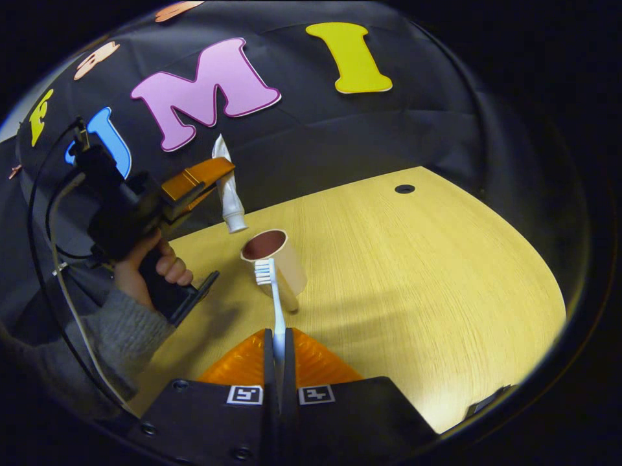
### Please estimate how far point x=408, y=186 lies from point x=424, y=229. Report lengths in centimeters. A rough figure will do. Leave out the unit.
19

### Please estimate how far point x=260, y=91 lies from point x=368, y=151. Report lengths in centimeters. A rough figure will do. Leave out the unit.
34

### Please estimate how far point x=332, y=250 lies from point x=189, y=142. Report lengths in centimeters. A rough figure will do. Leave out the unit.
48

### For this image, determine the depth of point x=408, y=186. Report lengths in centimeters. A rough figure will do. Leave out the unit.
47

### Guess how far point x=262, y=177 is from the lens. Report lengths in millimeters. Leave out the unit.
560

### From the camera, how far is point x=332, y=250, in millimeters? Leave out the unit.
370

